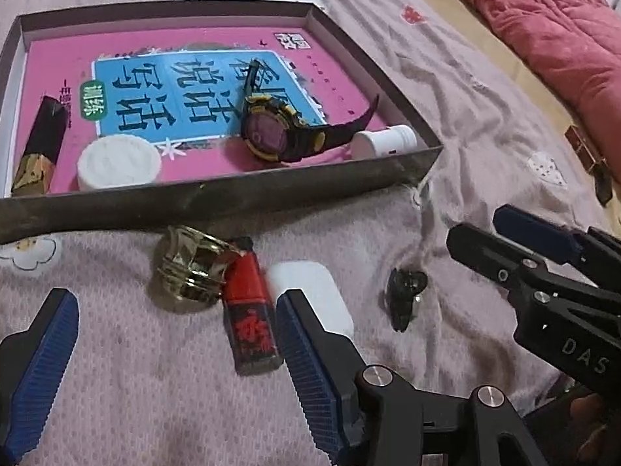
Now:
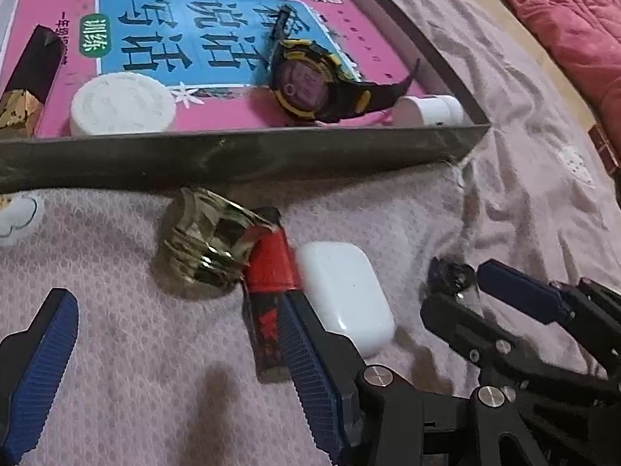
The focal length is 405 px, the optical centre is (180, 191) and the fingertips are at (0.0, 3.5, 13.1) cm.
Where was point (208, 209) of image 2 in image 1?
[188, 241]
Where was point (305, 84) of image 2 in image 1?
[268, 132]
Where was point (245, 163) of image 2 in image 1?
[223, 202]
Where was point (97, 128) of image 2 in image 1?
[99, 183]
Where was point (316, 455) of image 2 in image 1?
[289, 434]
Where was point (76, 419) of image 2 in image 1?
[93, 409]
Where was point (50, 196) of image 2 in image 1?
[65, 237]
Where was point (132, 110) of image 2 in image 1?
[126, 166]
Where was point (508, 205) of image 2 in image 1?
[465, 216]
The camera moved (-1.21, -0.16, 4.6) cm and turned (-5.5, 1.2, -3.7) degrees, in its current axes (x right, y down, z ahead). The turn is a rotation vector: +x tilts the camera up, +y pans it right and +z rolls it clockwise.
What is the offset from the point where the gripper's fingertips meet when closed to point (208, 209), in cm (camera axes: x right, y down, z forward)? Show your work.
Match in image 1: (188, 241)
Lens distortion: small
With the camera's turn undone = (188, 241) rotated by (5.5, -1.2, 3.7) degrees = (178, 202)
Parallax in x = 178 - 208 = -30 px
Pixels from centre = 178 - 180 = -2 px
Depth = (focal length * move right - pixels from centre * move ahead) / parallax = (405 * (-1.21) - (-2) * 4.6) / (-30) = (-490.05 - (-9.2)) / (-30) = -480.85 / (-30) = 16.0 cm
Right of the camera = (x - centre x) * depth / focal length = (208 - 180) * 16.0 / 405 = 1.1 cm
Down from the camera = (y - centre y) * depth / focal length = (209 - 191) * 16.0 / 405 = 0.7 cm
From the fingertips = (right, down, depth) - fingertips = (1.1, 0.7, 16.0) - (0.0, 3.5, 13.1) = (1.1, -2.8, 2.9) cm
Would closing now pinch that exact spot? no
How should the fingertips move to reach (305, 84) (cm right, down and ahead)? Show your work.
Match in image 1: (268, 132)
Lens distortion: too large to triangulate
Depth by eye ≈ 19.7 cm
Right of the camera ≈ 6.4 cm
Down from the camera ≈ -5.5 cm
From the fingertips = (right, down, depth) - fingertips = (6.4, -5.5, 19.7) - (0.0, 3.5, 13.1) = (6.4, -9.0, 6.6) cm
Would closing now pinch that exact spot? no
